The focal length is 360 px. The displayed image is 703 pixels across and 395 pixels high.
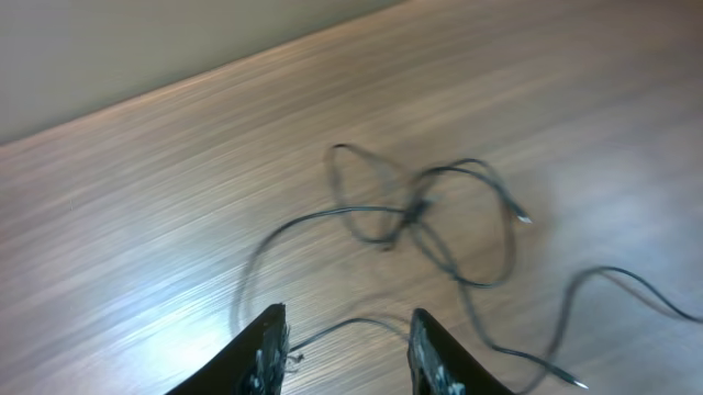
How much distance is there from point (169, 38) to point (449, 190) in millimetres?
353

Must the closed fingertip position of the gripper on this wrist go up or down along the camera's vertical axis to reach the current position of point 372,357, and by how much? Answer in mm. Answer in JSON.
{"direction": "down", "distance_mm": 124}

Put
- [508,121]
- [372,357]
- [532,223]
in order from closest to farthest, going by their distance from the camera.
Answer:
[372,357] → [532,223] → [508,121]

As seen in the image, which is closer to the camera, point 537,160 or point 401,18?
point 537,160

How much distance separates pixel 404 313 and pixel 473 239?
0.108m

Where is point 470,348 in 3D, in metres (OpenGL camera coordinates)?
(0.118, -0.150, -0.354)

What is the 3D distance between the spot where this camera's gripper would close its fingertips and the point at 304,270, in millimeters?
289

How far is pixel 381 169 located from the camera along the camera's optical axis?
0.405 meters

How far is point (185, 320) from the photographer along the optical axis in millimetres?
365

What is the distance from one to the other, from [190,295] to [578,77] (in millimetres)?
516

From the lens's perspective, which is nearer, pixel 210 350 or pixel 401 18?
pixel 210 350

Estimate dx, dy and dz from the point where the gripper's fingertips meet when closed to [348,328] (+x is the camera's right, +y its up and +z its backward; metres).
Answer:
(-0.002, -0.098, -0.266)

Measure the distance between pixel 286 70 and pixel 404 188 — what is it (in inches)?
8.18

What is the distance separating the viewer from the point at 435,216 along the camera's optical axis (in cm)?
38.9

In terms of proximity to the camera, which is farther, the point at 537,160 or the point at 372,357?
the point at 537,160

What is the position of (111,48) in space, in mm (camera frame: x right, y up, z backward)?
(-255, 159, -373)

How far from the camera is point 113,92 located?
0.425 m

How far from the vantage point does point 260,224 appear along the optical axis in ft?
1.282

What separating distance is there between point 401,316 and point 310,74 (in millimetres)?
303

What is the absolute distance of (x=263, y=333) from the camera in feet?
0.243

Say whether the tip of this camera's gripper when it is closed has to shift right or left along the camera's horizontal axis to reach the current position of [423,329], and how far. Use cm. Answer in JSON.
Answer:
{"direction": "right", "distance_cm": 1.7}

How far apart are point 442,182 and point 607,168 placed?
0.190 meters

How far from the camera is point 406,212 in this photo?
0.391 meters

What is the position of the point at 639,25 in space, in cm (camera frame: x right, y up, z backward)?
(36.7, 22.1, -45.0)

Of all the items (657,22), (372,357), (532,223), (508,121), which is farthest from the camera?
(657,22)

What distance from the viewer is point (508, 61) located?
17.29 inches

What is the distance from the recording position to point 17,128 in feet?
1.367
